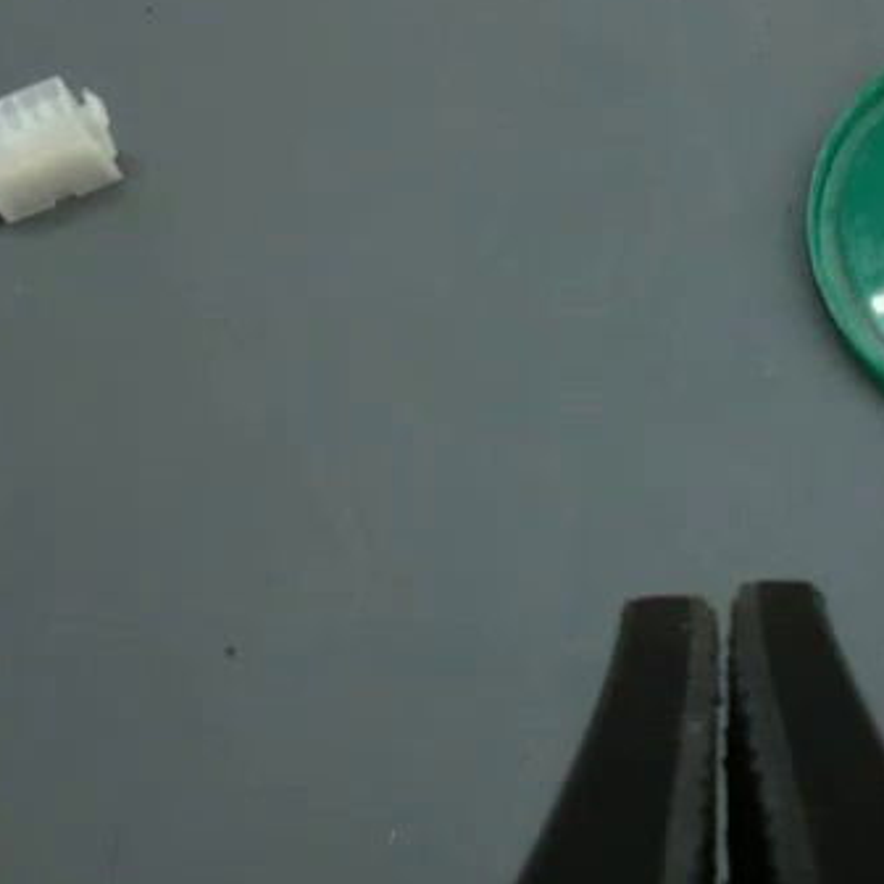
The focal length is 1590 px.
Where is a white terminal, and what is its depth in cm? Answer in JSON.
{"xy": [27, 151], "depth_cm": 31.5}
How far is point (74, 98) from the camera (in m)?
0.34
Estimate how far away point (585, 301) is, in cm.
31.3
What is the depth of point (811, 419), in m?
0.30
